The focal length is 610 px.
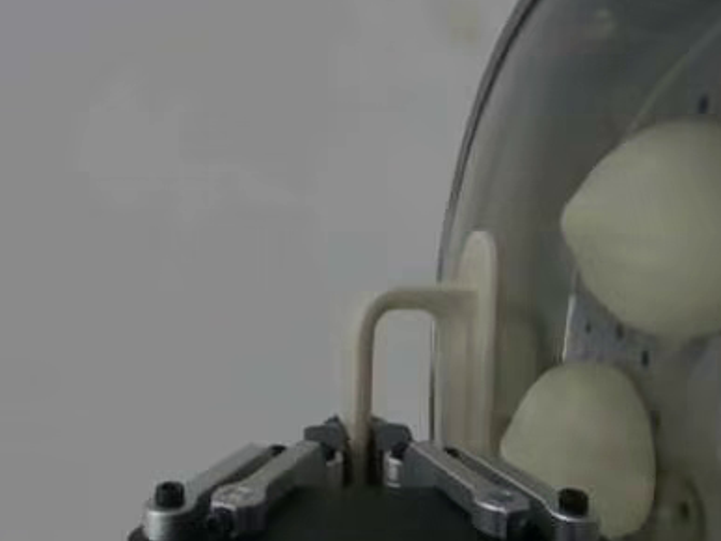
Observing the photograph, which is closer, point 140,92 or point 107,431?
point 107,431

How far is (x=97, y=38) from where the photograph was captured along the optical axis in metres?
0.548

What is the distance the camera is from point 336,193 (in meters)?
0.552

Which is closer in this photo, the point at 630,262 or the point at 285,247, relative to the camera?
the point at 630,262

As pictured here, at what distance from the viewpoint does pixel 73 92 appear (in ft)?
1.772

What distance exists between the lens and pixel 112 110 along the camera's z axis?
1.784ft

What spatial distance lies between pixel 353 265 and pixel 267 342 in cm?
10.0

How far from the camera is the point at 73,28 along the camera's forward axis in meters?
0.547

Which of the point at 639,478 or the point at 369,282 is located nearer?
the point at 639,478

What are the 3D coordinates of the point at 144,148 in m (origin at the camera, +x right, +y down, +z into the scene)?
(-0.196, -0.110, 0.545)

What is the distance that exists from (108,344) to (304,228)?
19.8 cm

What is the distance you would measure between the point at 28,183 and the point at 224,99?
18.8 centimetres

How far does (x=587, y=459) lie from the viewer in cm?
26.5

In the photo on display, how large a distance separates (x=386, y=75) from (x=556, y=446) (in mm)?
395

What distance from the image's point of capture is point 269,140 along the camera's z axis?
554 mm

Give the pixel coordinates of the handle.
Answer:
[364,353]

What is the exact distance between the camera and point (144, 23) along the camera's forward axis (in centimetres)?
55.5

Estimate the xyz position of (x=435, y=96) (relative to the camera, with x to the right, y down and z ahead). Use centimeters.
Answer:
(6.8, -16.0, 56.8)
